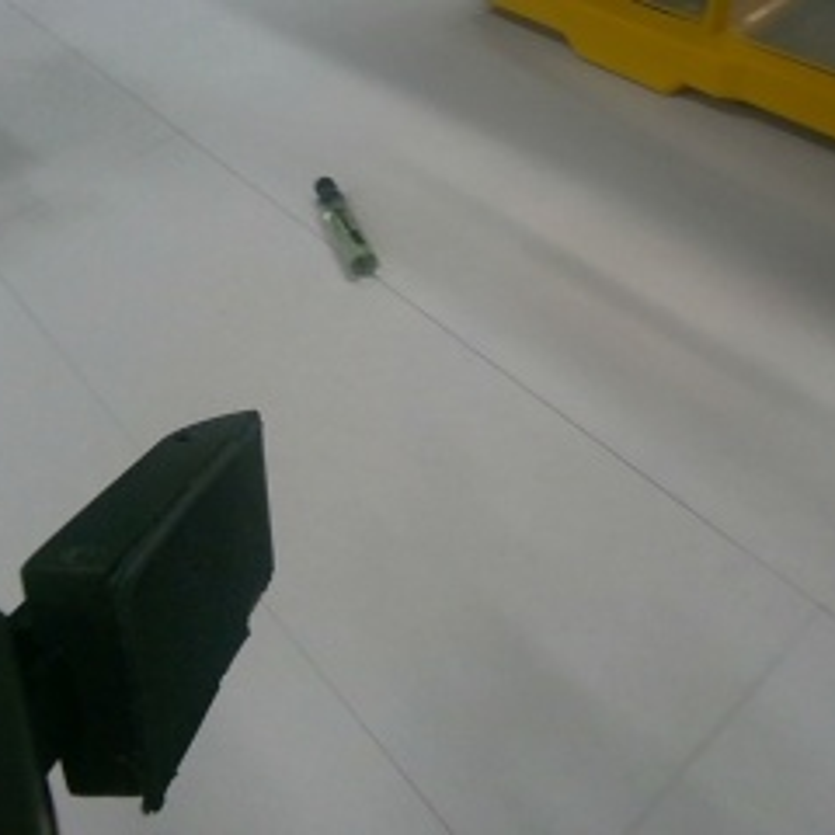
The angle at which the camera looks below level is 52°.
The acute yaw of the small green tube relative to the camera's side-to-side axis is 69°.
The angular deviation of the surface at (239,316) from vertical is 90°.
